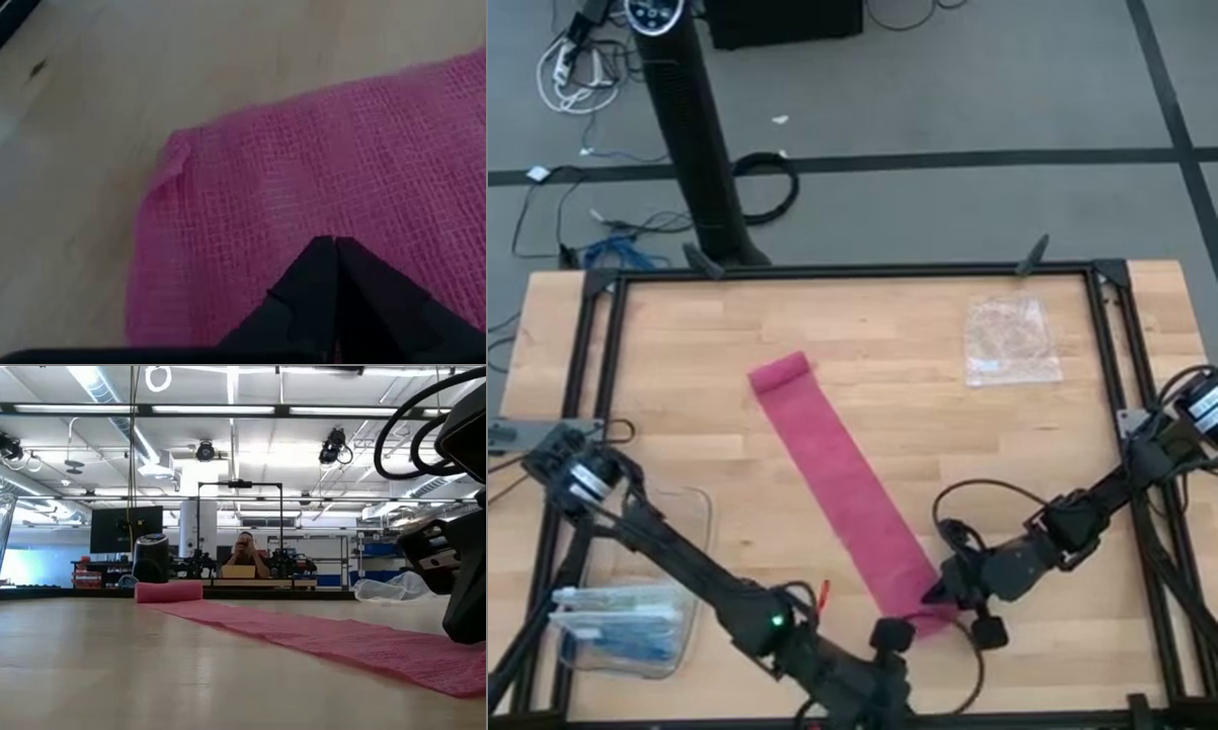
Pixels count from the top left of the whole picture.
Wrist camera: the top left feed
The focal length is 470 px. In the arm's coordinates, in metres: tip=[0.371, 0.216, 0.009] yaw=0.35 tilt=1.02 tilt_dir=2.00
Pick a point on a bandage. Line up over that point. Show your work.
Bandage: at (320, 208)
Going straight down, the gripper lands at: (336, 271)
Gap right in the picture ~ -0.003 m
Gap up in the picture ~ 0.018 m
Picture right, in the arm's axes = (cos(yaw), sin(yaw)) = (cos(0.35), sin(0.35)) = (0.939, 0.343)
Picture up, in the arm's axes = (-sin(yaw), cos(yaw)) = (-0.343, 0.939)
Move = gap right * picture right + gap up * picture up = -0.003 * (0.939, 0.343) + 0.018 * (-0.343, 0.939) = (-0.009, 0.016) m
New position = tip + move = (0.371, 0.216) + (-0.009, 0.016) = (0.362, 0.232) m
Distance to move = sqrt((-0.009)**2 + 0.016**2) = 0.018 m
Already lined up (within 0.02 m)? 0.018 < 0.02, so yes
